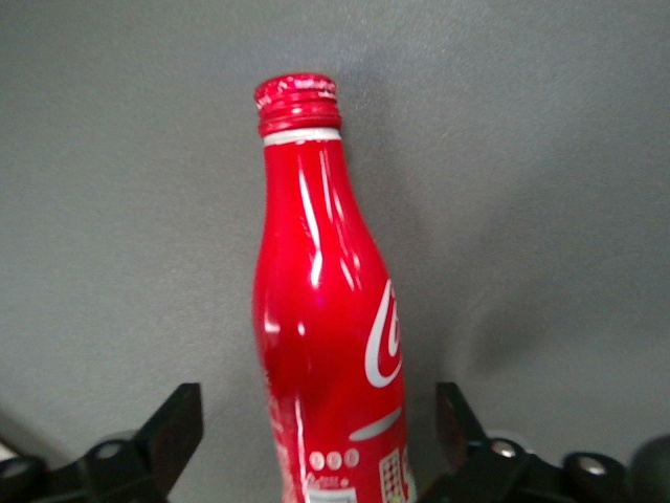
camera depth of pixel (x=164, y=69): 16.2 cm
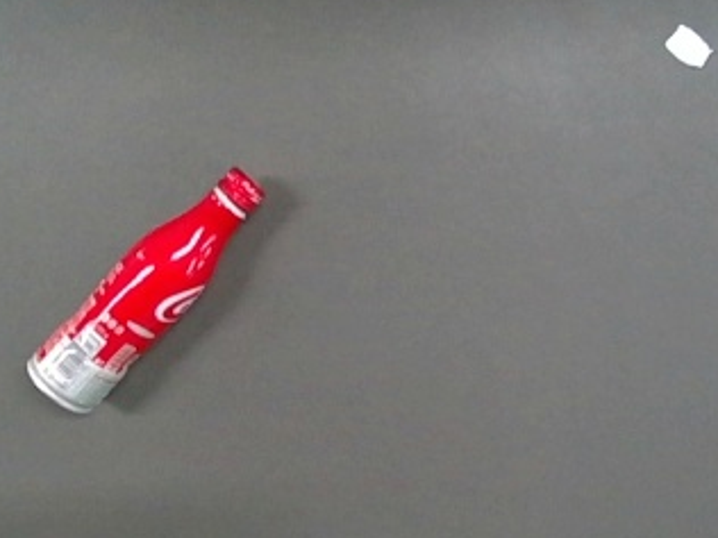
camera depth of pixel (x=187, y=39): 59.2 cm
